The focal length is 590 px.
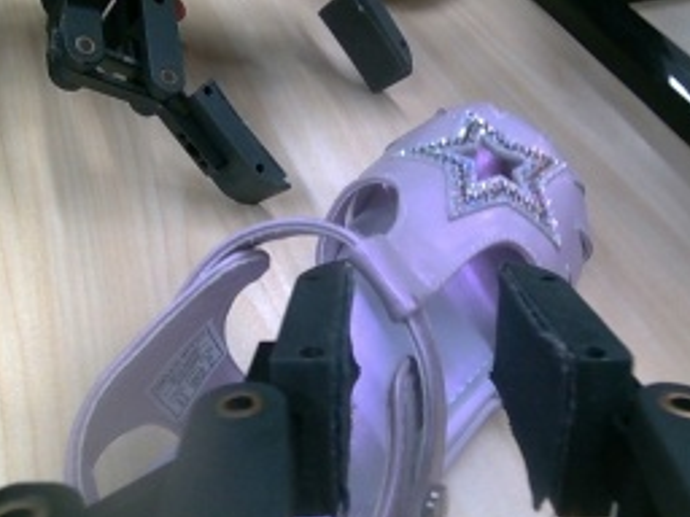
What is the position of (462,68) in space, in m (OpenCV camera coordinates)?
(0.053, -0.085, 0.261)

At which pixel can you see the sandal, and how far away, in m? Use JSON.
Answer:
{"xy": [478, 205], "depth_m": 0.129}

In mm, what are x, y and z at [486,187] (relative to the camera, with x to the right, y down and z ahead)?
(34, -17, 138)

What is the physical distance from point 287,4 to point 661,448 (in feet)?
0.901

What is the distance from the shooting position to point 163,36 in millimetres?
170

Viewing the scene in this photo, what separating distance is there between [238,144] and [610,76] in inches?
7.11

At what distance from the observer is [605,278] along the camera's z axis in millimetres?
190

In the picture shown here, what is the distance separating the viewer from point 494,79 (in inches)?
10.09

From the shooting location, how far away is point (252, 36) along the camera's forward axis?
0.879ft

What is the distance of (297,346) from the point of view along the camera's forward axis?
0.075m

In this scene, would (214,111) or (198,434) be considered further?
(214,111)

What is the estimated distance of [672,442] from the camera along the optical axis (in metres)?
0.060

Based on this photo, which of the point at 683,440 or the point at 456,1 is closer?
the point at 683,440

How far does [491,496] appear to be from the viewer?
145mm

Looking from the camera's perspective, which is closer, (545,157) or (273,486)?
(273,486)

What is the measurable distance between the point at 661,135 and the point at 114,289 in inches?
8.59

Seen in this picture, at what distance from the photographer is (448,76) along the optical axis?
25.6 centimetres

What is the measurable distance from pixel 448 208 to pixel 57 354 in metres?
0.115
